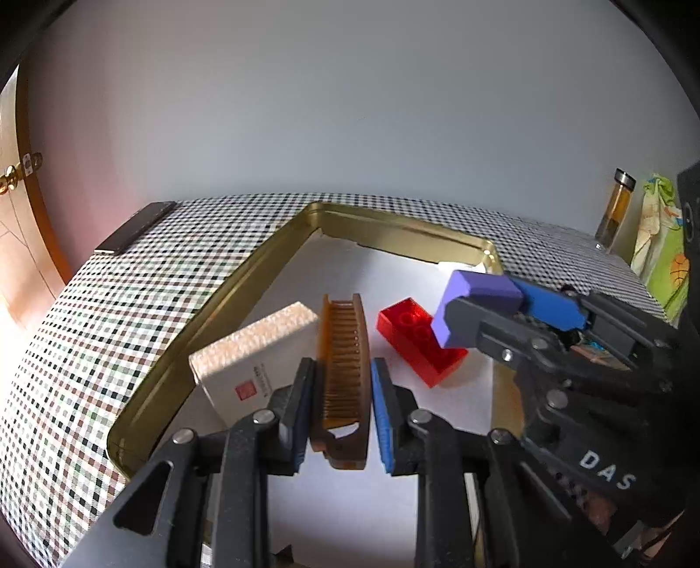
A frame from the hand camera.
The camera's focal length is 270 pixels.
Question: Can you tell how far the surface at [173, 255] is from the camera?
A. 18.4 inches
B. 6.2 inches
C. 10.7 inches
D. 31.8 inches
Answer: C

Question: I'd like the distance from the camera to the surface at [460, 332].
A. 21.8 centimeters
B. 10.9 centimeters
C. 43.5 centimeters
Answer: B

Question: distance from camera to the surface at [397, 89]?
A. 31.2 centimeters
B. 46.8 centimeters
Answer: A

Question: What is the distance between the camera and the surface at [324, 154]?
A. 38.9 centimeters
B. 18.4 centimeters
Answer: A

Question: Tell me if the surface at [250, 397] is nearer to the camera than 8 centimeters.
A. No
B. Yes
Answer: A

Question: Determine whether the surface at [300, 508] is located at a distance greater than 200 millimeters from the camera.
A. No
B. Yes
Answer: A

